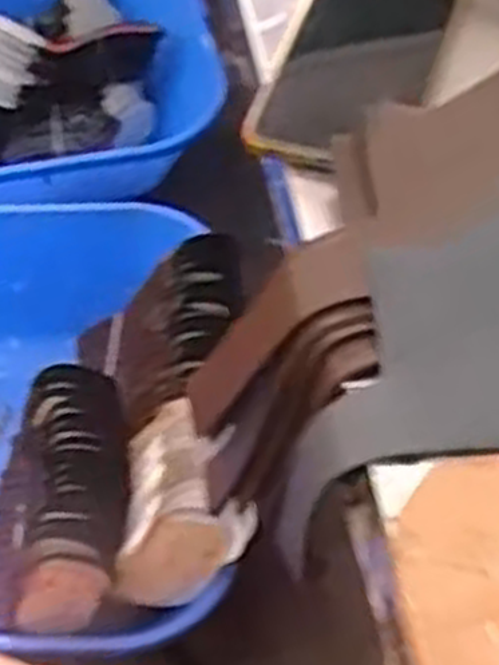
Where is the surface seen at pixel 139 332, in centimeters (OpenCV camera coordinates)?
(-11.1, 0.0, 107.5)

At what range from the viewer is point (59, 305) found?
122.8cm

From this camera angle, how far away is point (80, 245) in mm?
1198

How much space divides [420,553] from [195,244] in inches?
29.42

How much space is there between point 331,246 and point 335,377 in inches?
2.21

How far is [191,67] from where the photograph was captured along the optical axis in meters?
1.41

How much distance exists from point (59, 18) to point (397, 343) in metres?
1.28

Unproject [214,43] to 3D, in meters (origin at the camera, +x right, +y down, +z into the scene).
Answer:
(-0.046, -0.364, 1.371)

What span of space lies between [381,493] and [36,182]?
0.96 meters

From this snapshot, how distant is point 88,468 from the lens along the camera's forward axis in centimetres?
94.3

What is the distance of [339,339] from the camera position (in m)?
0.42

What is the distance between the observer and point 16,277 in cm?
121.9

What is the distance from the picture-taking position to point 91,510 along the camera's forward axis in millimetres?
947

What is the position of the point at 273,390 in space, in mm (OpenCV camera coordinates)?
(10, 24, 451)

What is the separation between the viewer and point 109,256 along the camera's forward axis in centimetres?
119.3

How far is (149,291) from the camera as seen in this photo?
1.09 meters

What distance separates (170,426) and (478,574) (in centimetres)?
63.0

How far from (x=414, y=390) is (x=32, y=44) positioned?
1133 millimetres
